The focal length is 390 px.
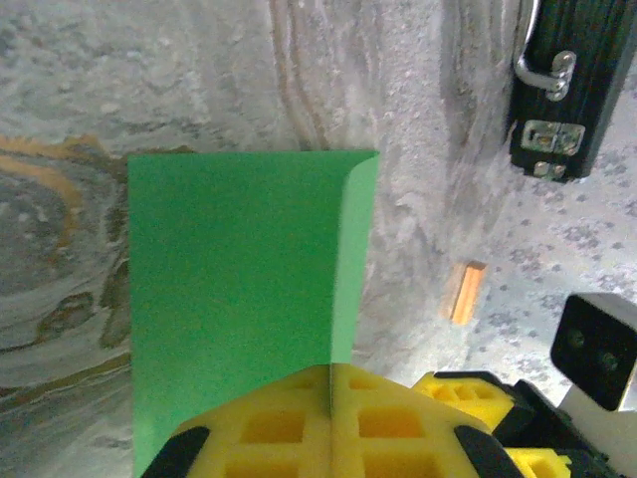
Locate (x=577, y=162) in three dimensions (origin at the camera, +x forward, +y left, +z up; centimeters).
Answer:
(31.5, -20.7, 6.3)

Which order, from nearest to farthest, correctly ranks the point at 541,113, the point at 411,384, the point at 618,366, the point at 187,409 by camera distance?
1. the point at 187,409
2. the point at 618,366
3. the point at 541,113
4. the point at 411,384

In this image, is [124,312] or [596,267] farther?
[596,267]

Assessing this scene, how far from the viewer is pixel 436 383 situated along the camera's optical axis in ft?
0.63

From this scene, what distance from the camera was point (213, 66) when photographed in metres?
0.08

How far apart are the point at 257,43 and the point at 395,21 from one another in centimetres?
6.7

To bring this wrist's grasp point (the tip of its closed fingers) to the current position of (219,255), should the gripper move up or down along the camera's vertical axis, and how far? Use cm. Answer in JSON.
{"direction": "up", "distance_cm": 3.2}

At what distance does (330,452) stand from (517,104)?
332 mm

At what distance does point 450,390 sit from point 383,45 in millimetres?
157

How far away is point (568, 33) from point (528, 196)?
0.44m

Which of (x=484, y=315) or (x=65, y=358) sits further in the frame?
(x=484, y=315)

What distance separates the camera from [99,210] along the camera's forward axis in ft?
0.22

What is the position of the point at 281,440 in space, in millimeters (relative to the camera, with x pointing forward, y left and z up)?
(72, 8, -37)

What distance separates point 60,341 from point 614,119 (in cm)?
72.9

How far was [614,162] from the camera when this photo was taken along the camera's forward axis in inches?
22.97

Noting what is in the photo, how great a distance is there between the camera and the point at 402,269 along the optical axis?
0.22 meters

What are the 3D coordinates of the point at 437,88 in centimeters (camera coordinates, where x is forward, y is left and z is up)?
(17.9, -5.3, 7.0)

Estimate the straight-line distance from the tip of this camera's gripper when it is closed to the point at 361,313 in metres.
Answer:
0.09

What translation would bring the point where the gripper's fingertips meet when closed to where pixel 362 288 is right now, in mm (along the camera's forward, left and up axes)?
(84, -16, 13)

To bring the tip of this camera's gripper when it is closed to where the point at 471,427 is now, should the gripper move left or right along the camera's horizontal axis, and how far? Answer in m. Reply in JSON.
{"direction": "right", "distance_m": 0.023}

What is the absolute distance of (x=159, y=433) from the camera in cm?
9.1

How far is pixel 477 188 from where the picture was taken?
1.033 feet

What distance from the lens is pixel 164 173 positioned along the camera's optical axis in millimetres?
71

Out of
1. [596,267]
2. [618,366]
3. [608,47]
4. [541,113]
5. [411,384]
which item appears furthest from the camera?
[596,267]

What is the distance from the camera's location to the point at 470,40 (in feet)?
0.65

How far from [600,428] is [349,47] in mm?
195

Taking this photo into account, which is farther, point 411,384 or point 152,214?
point 411,384
